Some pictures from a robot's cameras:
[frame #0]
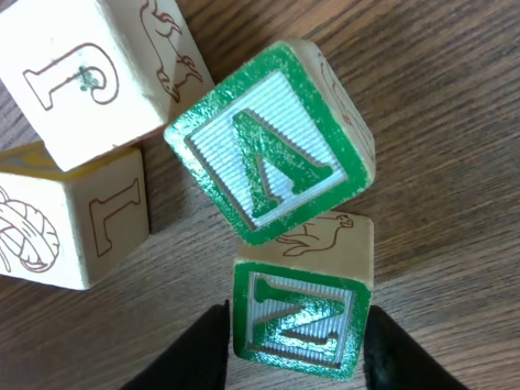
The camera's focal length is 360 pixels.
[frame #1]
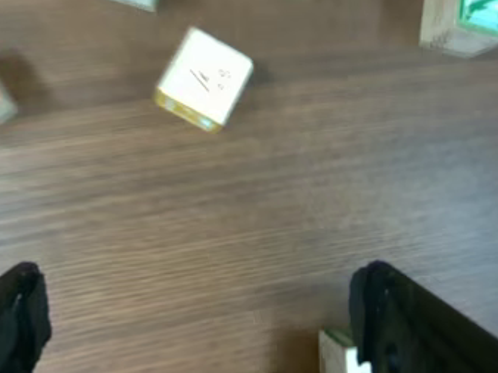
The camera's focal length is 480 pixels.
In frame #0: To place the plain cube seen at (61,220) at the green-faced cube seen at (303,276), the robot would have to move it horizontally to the right in the image.
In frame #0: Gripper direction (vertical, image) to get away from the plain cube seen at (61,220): down.
